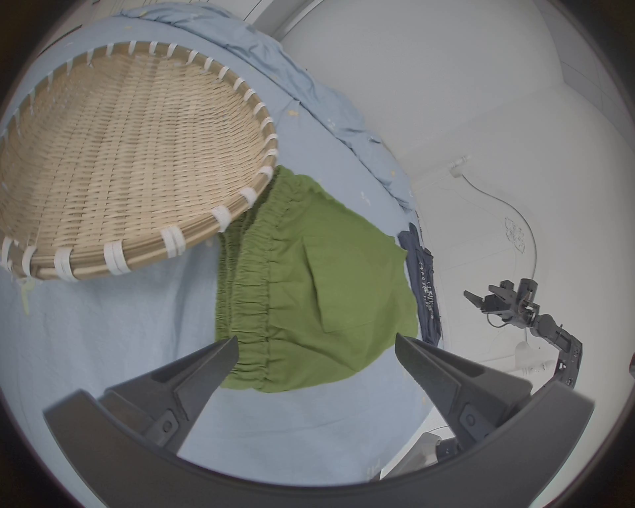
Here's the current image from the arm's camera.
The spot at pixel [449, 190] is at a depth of 983 mm.
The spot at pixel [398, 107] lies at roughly 1106 mm from the camera.
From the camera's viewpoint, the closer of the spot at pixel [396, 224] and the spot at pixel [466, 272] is the spot at pixel [396, 224].
